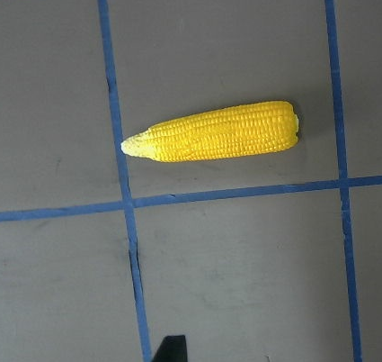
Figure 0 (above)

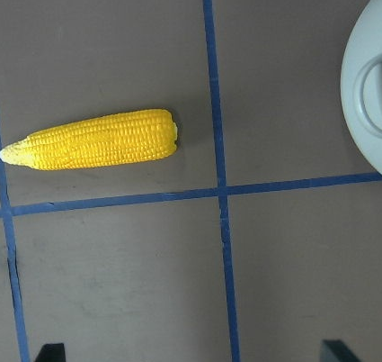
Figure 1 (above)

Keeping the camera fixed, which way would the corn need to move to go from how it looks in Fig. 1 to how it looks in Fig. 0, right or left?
Right
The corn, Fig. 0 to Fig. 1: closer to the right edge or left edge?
Left edge
